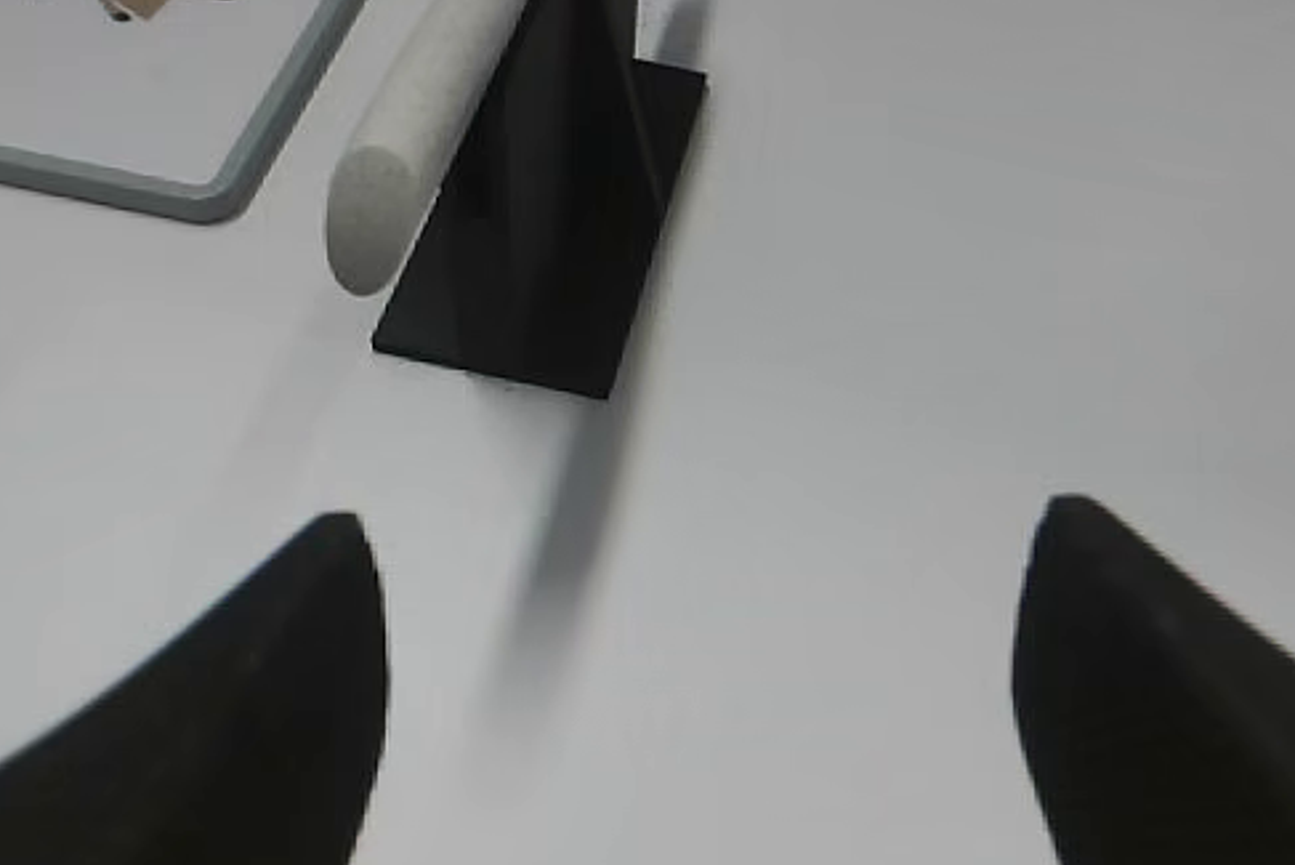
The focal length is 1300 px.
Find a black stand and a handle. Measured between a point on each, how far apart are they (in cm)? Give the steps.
Black stand: at (525, 275), depth ≈ 38.6 cm
Handle: at (389, 174), depth ≈ 26.5 cm
Gap across the image ≈ 1.7 cm
Depth gap = 38.6 − 26.5 = 12.1 cm
Straight-line distance = √(gap across the image² + depth gap²) = √(1.7² + 12.1²) = 12.2 cm
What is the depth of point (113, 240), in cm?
43.6
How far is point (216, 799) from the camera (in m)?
0.08
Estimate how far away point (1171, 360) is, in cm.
43.8
